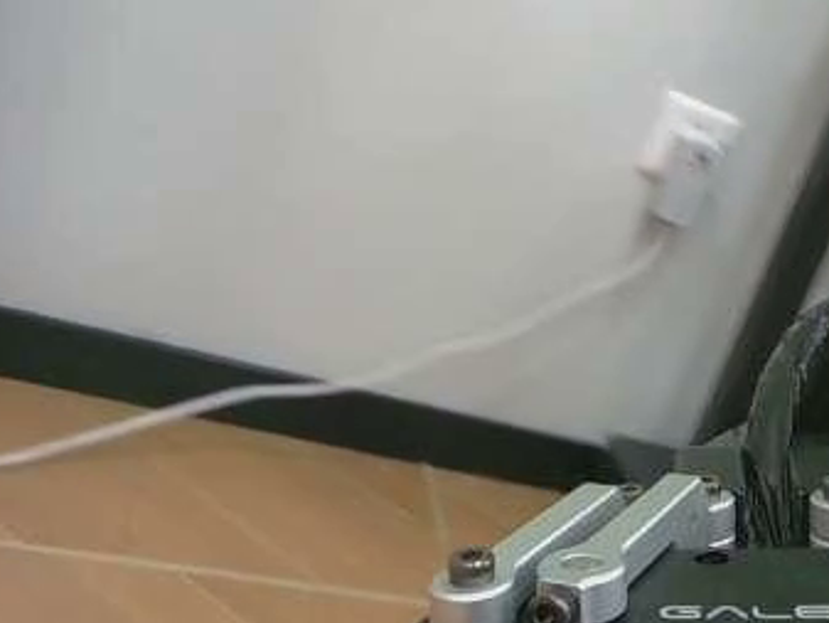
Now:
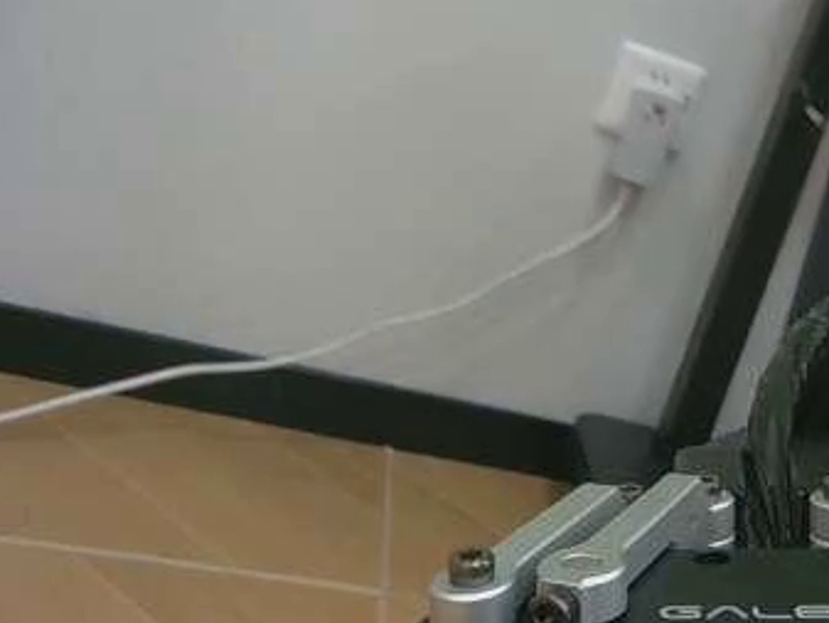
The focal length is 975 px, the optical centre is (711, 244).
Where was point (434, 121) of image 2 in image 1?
[493, 161]
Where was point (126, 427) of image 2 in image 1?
[194, 446]
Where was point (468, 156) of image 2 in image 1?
[522, 194]
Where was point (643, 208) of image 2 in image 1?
[677, 247]
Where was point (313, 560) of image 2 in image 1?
[392, 577]
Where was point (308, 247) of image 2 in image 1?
[368, 276]
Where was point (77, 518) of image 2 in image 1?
[177, 538]
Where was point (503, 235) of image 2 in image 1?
[548, 268]
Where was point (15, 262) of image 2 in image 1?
[88, 284]
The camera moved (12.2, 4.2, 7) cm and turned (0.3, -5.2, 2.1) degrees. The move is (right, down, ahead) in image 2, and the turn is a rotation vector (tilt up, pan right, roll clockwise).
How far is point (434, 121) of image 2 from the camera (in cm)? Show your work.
Same point in image 1: (493, 161)
Lens distortion: small
Corrected for the turn = (493, 161) rotated by (-0.3, 5.2, -2.1) degrees = (582, 174)
Disparity in x = 582 - 434 = 148 px
Pixels from centre = 582 - 711 = -129 px
Depth = (focal length * move right - pixels from centre * move ahead) / disparity = (975 * 12.2 - (-129) * 7) / 148 = (11895 - (-903)) / 148 = 12798 / 148 = 86.5 cm
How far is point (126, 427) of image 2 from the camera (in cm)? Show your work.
Same point in image 1: (194, 446)
Lens distortion: small
Corrected for the turn = (194, 446) rotated by (-0.3, 5.2, -2.1) degrees = (309, 459)
Disparity in x = 309 - 126 = 183 px
Pixels from centre = 309 - 711 = -402 px
Depth = (focal length * move right - pixels from centre * move ahead) / disparity = (975 * 12.2 - (-402) * 7) / 183 = (11895 - (-2814)) / 183 = 14709 / 183 = 80.4 cm
